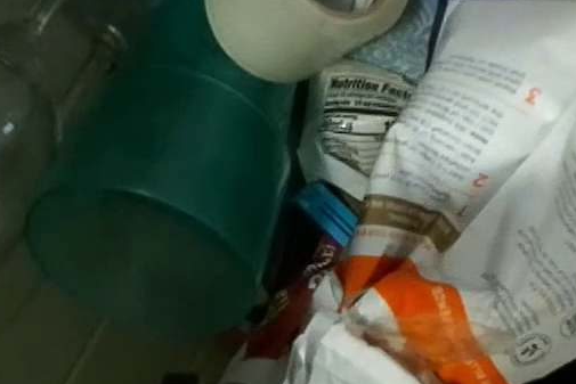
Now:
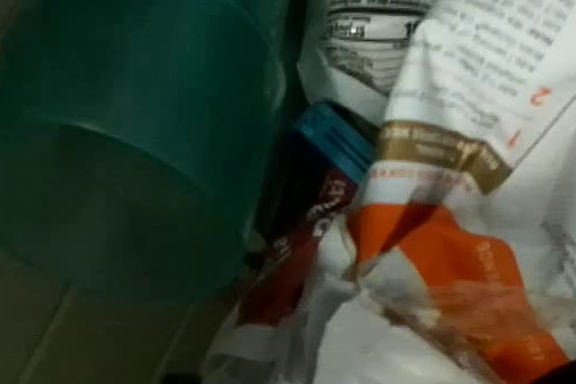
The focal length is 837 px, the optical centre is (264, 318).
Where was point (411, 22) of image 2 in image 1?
[388, 121]
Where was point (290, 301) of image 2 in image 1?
[287, 341]
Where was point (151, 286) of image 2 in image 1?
[178, 321]
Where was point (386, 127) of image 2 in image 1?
[366, 199]
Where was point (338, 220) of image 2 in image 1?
[328, 274]
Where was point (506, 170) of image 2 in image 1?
[456, 234]
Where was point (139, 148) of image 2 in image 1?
[182, 210]
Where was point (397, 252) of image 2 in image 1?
[373, 291]
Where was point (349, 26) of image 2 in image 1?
[340, 122]
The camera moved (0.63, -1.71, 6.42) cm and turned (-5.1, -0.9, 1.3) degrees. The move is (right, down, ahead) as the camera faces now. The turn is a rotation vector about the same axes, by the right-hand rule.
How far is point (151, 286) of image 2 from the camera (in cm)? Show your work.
Same point in image 1: (178, 321)
Lens distortion: small
Without the rotation = (178, 321) rotated by (5.1, 0.9, -1.3) degrees = (190, 248)
Shift in x = 190 - 151 = 39 px
Pixels from centre = 190 - 264 = -74 px
Depth = (focal length · move right - pixels from centre · move ahead) / shift = (837 · 0.63 - (-74) · 6.42) / 39 = (527.31 - (-475.08)) / 39 = 1002.39 / 39 = 25.7 cm
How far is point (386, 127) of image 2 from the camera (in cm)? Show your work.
Same point in image 1: (366, 199)
Lens distortion: small
Without the rotation = (366, 199) rotated by (5.1, 0.9, -1.3) degrees = (378, 119)
Shift in x = 378 - 386 = -8 px, too small to triangulate
Estimated depth ≈ 20.1 cm
